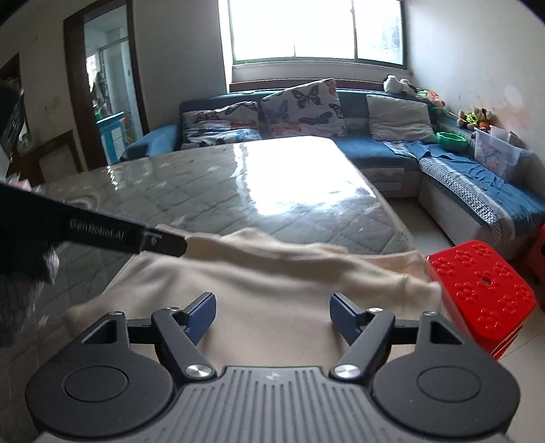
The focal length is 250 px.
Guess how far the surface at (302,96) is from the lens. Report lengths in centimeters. 173
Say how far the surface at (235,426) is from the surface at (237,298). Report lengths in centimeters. 14
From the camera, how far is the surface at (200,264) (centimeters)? 21
